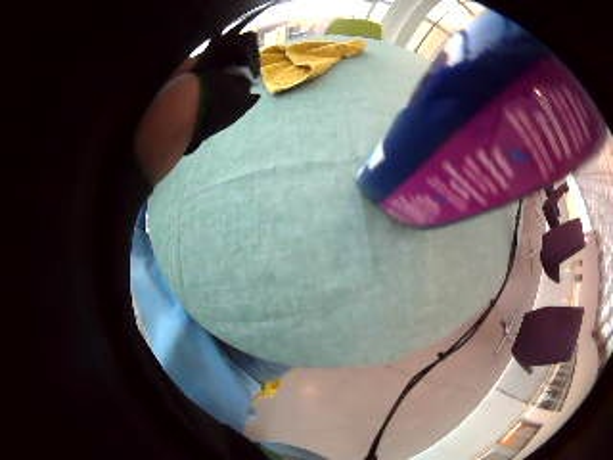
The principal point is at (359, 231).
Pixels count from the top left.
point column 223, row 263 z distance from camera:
0.122 m.
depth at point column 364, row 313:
0.137 m.
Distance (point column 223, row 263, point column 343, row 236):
0.135 m.
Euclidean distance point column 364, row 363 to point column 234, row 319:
0.142 m.
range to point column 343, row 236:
0.151 m.
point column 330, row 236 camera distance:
0.150 m.
